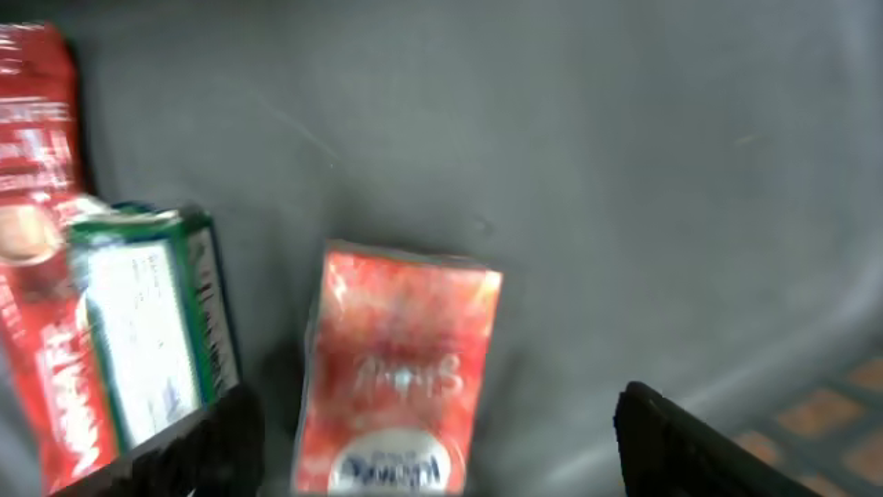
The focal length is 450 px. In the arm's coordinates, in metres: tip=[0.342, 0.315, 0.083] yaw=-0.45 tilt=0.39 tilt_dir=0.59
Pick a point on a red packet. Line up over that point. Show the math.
Red packet: at (393, 373)
Where the gripper would land: (422, 369)
Gap right in the picture ≈ -0.007 m
Gap up in the picture ≈ -0.001 m
Picture right, in the arm's axes = (cos(yaw), sin(yaw)) = (cos(-0.45), sin(-0.45)) = (0.900, -0.435)
Picture up, in the arm's axes = (-sin(yaw), cos(yaw)) = (0.435, 0.900)
Move = gap right × picture right + gap up × picture up = -0.007 × (0.900, -0.435) + (-0.001) × (0.435, 0.900) = (-0.007, 0.002) m
New position = tip + move = (0.342, 0.315) + (-0.007, 0.002) = (0.335, 0.317) m
Length of the move = √((-0.007)² + 0.002²) = 0.007 m
Lined up before the move (within 0.02 m)? 0.007 < 0.02, so yes
